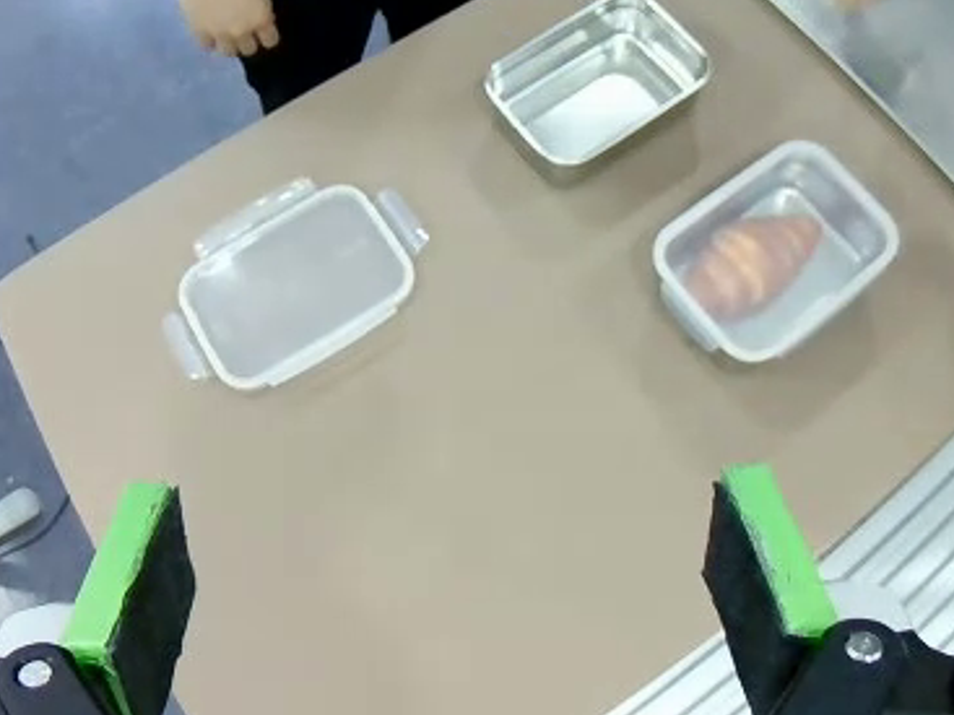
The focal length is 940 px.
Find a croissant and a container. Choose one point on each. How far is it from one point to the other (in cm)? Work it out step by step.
Croissant: at (752, 261), depth ≈ 77.6 cm
Container: at (799, 178), depth ≈ 77.8 cm
Offset across the image ≈ 8.4 cm
Depth offset = 77.8 - 77.6 = 0.2 cm
Total distance = √(offset across the image² + depth offset²) = √(8.4² + 0.2²) = 8.4 cm
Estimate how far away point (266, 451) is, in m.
0.732
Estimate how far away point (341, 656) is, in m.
0.657
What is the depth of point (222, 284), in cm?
79.3
